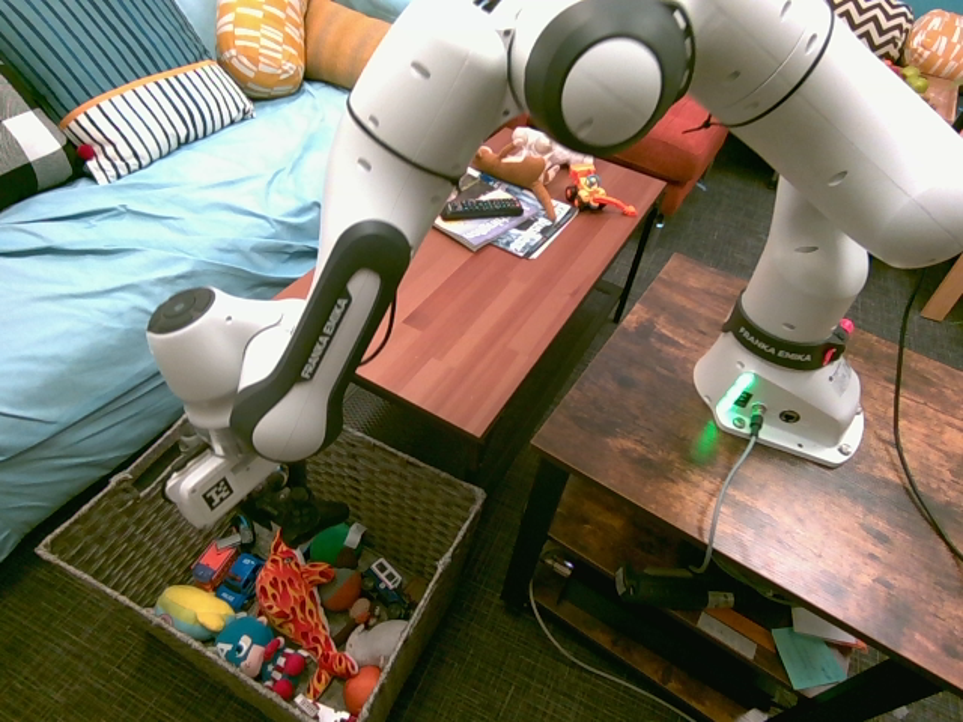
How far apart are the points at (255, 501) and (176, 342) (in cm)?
26.2
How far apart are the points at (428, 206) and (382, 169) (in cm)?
5.0
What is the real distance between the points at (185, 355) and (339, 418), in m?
0.159
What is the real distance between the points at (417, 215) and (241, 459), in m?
0.373
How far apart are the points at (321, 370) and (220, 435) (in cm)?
19.3
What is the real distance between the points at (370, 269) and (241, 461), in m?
0.334
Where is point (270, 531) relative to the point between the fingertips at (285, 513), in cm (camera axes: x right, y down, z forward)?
-1.0, 1.6, -2.9
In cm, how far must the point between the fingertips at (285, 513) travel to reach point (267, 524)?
4.1
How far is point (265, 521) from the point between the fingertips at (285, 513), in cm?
4.5
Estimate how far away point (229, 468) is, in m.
0.670
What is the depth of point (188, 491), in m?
0.636
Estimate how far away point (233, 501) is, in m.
0.693
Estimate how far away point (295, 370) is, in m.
0.510
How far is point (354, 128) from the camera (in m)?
0.471
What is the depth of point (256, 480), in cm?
71.1
